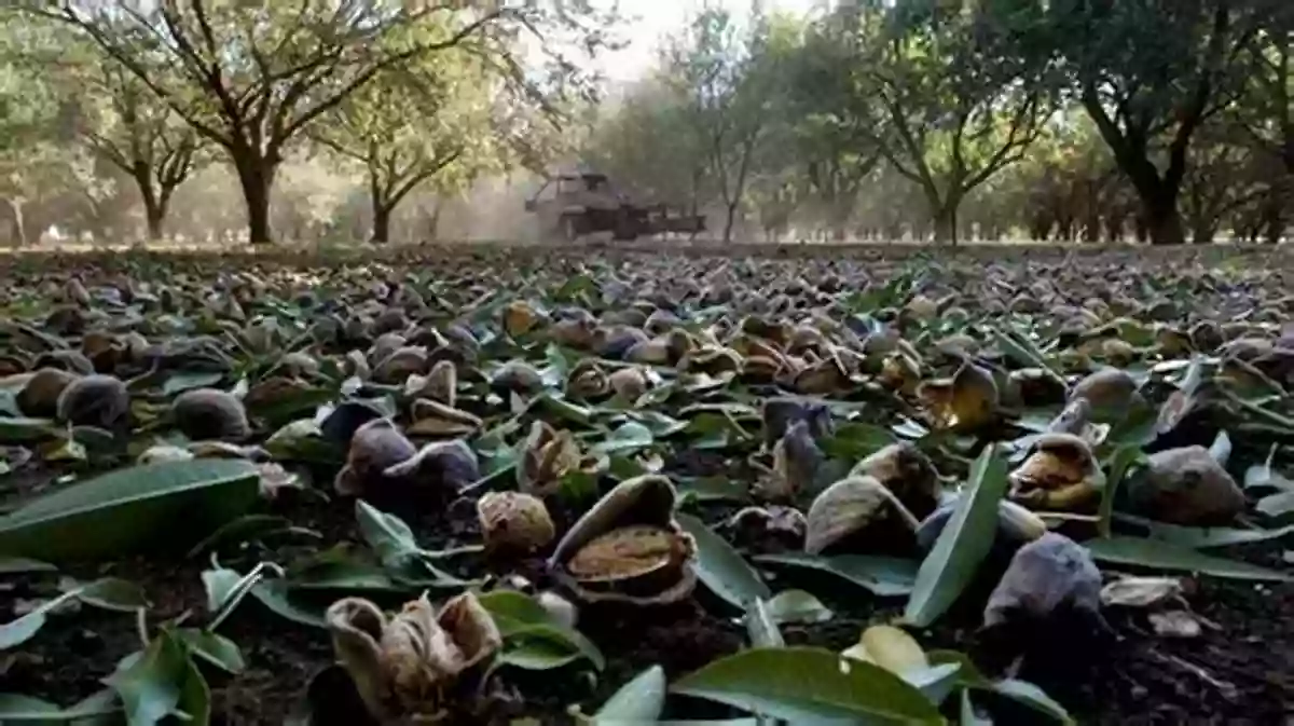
Tell me the width of the cracked almond shell at x=628, y=548 in the real world. Give it in centimeters. Format: JSON
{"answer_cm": 3.1}
Depth of the green leaf at x=960, y=543 from the viewer (centimeters)? Format: JSON
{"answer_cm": 47.0}
Estimate, in the real 3D scene, the distance from the green leaf at x=960, y=543 to the cracked almond shell at x=628, y=548. Give it in centimeters. Format: JSON
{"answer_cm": 8.6}
